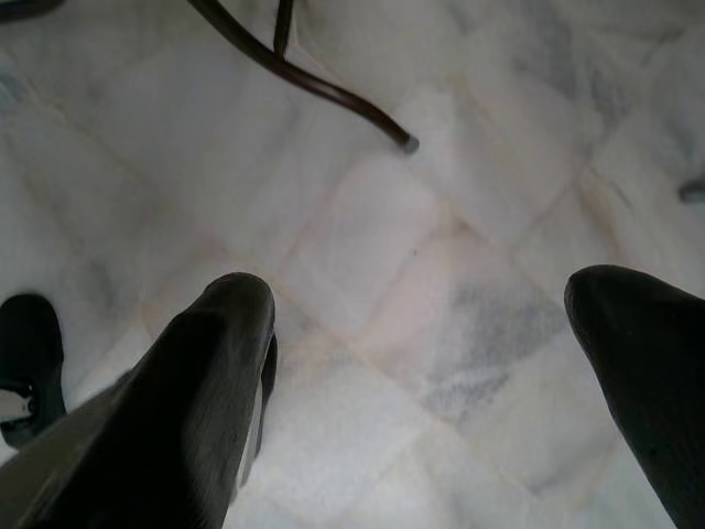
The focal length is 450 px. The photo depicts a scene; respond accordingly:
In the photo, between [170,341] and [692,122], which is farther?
[692,122]

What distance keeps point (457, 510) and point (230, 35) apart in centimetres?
68.3

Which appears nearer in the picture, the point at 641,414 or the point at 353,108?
the point at 641,414

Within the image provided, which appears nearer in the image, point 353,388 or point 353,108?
point 353,108

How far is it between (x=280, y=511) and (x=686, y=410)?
655mm

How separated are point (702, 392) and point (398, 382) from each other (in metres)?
0.603

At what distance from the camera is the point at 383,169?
0.652 metres

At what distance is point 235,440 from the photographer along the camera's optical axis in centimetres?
7.7

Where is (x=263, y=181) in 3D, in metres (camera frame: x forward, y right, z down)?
(0.629, -0.125, -0.110)

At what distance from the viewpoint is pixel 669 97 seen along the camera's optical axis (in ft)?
2.599

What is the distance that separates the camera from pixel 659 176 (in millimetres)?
751

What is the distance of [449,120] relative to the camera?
0.671 meters

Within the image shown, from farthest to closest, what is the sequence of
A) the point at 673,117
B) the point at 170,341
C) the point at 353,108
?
the point at 673,117 > the point at 353,108 > the point at 170,341

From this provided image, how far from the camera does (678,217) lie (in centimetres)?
74.5

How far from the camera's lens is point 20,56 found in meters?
0.593

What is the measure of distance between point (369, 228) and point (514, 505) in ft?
1.521

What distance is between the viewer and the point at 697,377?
2.47 inches

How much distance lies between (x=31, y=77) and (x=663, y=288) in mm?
748

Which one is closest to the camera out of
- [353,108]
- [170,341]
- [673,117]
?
[170,341]

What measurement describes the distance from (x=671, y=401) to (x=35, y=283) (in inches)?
27.33

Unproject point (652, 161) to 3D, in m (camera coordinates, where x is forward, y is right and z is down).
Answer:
(0.755, 0.511, -0.167)

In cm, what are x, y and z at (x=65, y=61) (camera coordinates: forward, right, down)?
(60.0, -38.7, -26.8)

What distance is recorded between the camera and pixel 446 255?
661mm
